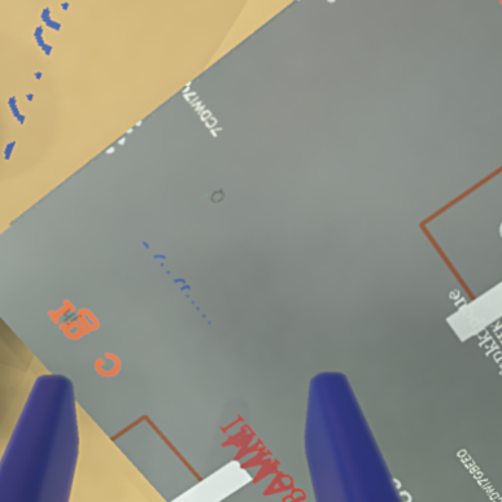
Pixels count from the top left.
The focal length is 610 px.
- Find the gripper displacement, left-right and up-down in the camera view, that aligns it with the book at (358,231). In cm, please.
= 3.4 to the right, 1.0 up
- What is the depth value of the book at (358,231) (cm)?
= 12.1
